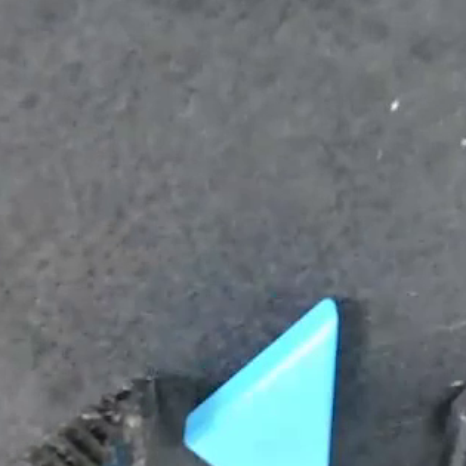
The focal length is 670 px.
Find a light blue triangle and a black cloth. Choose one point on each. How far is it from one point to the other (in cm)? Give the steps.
Light blue triangle: at (274, 422), depth ≈ 11.7 cm
Black cloth: at (27, 145), depth ≈ 10.3 cm
Offset across the image ≈ 6.0 cm
Depth offset = 11.7 - 10.3 = 1.4 cm
Distance = √(offset across the image² + depth offset²) = √(6.0² + 1.4²) = 6.2 cm
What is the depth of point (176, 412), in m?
0.125
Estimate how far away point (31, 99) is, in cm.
9.9
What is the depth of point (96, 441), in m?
0.108
